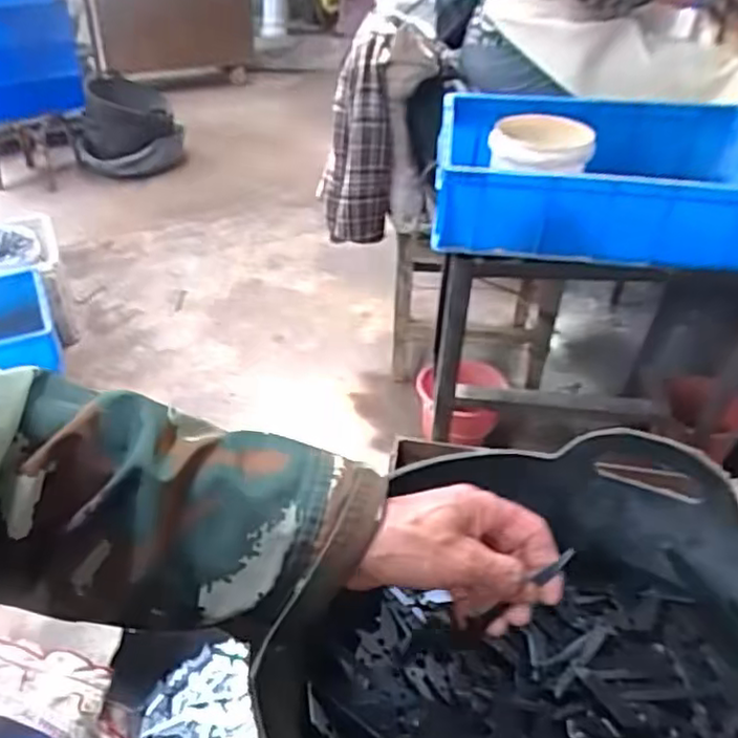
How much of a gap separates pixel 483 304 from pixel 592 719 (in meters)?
2.019

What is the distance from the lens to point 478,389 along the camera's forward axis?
5.563ft

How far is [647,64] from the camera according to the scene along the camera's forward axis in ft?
4.896

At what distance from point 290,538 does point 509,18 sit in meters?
1.373

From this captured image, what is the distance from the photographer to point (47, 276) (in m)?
2.202

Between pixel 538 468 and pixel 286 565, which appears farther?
pixel 538 468

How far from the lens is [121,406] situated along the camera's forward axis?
14.59 inches

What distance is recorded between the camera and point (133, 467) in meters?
0.355

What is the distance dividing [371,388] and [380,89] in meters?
0.853

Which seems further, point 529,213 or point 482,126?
point 482,126

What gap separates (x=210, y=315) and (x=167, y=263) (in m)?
0.472

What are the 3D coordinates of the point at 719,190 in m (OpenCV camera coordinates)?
(0.505, -0.255, 1.126)

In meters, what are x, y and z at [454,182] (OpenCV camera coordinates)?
(0.129, -0.298, 1.191)

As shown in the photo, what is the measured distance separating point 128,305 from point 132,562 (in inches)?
92.28

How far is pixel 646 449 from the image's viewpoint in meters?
0.561

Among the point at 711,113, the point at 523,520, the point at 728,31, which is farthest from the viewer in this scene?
the point at 728,31

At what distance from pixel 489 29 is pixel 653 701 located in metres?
1.359

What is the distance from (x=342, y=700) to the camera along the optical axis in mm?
469

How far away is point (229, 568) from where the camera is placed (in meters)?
0.375

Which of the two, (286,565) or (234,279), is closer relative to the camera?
(286,565)

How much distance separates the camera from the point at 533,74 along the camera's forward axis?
1484mm

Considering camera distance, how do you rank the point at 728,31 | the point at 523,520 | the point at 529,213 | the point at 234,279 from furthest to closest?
1. the point at 234,279
2. the point at 728,31
3. the point at 529,213
4. the point at 523,520

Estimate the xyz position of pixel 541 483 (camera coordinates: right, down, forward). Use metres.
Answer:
(0.143, 0.101, 0.603)
